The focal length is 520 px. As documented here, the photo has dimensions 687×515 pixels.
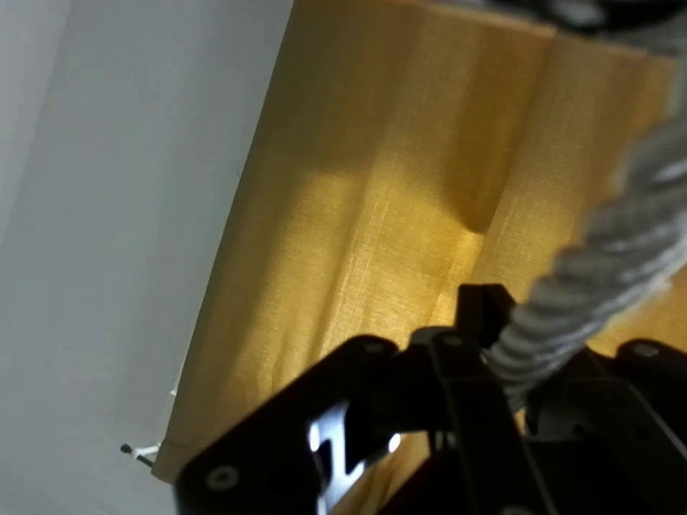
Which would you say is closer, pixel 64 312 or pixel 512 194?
pixel 512 194

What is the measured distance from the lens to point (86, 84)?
55.43 inches

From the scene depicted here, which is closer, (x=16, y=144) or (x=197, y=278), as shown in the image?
(x=197, y=278)

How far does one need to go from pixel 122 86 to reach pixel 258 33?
1.282 feet

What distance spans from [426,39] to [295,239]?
1.362ft

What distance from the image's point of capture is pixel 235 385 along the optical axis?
970 mm

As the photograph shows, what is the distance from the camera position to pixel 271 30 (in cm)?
123.1

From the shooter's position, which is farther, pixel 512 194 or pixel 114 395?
pixel 114 395

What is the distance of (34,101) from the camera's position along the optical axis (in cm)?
142.3

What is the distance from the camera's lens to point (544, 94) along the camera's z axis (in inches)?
30.74

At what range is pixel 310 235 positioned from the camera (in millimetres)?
939

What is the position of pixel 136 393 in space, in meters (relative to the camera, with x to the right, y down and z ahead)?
(-0.478, 0.317, 1.256)

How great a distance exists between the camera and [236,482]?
83 mm

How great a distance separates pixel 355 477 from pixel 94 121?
4.851 feet

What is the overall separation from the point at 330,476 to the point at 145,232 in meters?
1.290

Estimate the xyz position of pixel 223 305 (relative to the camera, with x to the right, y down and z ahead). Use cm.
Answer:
(-22.3, 8.9, 100.2)

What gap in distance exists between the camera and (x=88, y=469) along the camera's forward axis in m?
1.279

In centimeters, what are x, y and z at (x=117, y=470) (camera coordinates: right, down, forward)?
(-51.5, 48.9, 124.5)

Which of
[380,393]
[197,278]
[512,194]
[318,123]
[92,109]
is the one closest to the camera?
[380,393]

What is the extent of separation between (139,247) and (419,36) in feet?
2.689

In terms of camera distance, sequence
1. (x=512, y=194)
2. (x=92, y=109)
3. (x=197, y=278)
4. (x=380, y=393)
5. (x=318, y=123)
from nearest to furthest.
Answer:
(x=380, y=393) < (x=512, y=194) < (x=318, y=123) < (x=197, y=278) < (x=92, y=109)

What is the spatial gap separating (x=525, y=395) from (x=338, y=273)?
78.0cm

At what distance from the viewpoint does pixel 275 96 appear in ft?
3.330
